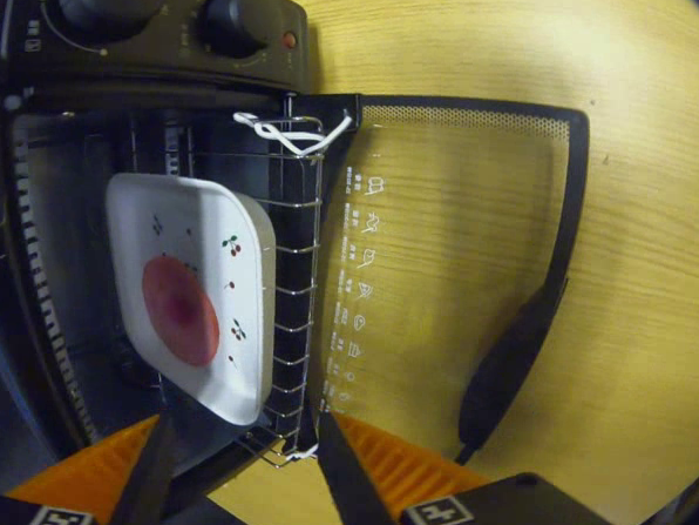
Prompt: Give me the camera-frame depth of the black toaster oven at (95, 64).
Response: 3.7 in

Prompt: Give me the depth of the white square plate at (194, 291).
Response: 8.6 in

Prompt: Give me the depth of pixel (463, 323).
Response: 9.1 in

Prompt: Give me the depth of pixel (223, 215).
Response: 7.3 in

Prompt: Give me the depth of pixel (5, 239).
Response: 3.4 in

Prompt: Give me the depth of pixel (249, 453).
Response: 9.3 in

